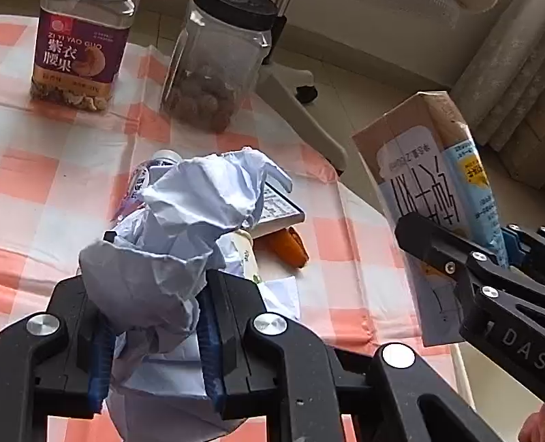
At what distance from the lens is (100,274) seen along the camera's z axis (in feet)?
0.277

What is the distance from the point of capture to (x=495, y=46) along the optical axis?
1.307m

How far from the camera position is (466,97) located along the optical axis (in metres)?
1.441

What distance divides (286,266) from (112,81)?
0.862 feet

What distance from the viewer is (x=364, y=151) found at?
20.6 centimetres

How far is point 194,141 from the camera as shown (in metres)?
0.462

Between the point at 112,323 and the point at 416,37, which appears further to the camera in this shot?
the point at 416,37

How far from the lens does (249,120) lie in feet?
1.758

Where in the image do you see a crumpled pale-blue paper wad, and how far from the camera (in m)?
(174, 236), 0.090 m

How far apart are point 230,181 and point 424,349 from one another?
1.318 feet

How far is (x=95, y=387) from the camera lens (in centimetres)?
6.9

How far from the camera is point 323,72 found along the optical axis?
4.526 ft

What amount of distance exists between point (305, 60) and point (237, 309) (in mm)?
1410

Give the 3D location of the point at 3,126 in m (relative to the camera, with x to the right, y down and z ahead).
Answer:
(-0.267, -0.089, 0.351)

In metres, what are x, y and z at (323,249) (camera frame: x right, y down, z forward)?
(0.056, 0.032, 0.451)

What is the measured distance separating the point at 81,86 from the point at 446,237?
38.2cm

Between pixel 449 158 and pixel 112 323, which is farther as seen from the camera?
pixel 449 158

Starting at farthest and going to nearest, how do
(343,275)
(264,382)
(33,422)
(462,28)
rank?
(462,28) > (343,275) > (264,382) > (33,422)
